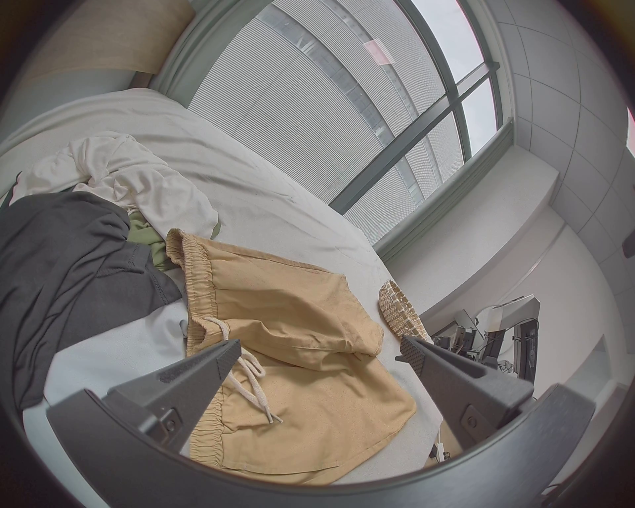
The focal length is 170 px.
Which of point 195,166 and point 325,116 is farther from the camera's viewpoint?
point 325,116

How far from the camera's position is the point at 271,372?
18.6cm

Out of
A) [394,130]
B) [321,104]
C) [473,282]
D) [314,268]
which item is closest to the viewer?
[314,268]

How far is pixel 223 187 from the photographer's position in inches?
15.45

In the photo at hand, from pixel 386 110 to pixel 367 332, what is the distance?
1509mm

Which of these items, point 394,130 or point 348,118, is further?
point 394,130

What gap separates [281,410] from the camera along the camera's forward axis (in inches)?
6.14

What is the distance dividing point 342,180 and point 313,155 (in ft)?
1.147

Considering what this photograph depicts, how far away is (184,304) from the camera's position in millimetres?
150

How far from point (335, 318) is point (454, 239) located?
2131 millimetres

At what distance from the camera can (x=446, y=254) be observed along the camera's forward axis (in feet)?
5.534

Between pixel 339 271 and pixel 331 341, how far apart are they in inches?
13.63

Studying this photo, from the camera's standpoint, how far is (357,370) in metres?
0.293

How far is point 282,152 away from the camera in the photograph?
3.501 feet

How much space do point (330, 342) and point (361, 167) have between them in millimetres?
1468

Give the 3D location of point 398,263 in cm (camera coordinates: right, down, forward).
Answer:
(103.4, 12.6, 204.9)

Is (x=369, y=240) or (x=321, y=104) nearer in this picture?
(x=321, y=104)

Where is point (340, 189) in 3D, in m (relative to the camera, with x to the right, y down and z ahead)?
(0.211, -0.569, 1.450)

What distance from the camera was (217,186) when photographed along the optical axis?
380mm

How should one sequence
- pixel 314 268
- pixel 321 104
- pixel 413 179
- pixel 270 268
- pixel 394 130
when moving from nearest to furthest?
pixel 270 268, pixel 314 268, pixel 321 104, pixel 394 130, pixel 413 179

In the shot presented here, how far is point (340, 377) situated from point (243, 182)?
0.574 meters

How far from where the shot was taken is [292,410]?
0.169 m

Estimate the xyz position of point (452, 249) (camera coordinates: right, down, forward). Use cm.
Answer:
(156.3, -5.3, 165.5)
